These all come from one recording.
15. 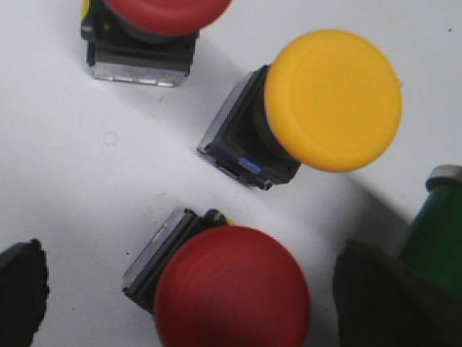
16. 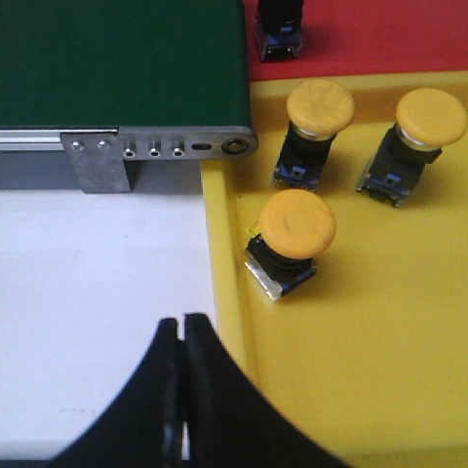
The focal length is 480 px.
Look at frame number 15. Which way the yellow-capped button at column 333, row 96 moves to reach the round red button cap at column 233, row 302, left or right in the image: left.
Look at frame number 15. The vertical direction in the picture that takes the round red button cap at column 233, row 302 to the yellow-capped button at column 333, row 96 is up.
